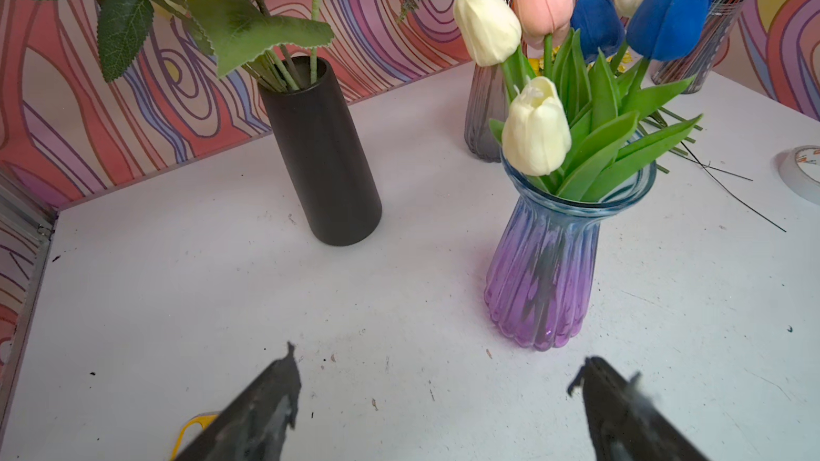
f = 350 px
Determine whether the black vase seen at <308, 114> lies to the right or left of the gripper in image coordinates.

Left.

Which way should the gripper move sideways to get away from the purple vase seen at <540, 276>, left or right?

Left.

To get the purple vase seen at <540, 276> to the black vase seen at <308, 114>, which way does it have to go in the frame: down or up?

Up.

